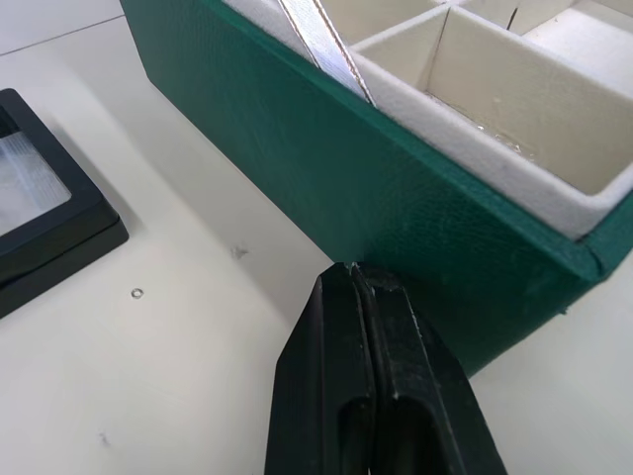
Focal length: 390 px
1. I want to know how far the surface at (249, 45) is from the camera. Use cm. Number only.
8.7
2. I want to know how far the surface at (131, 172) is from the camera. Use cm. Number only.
13.9
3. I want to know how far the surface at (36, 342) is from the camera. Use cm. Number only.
10.3
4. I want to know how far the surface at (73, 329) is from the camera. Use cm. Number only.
10.6
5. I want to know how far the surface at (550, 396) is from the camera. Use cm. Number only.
9.4
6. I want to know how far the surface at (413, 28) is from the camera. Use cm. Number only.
13.0
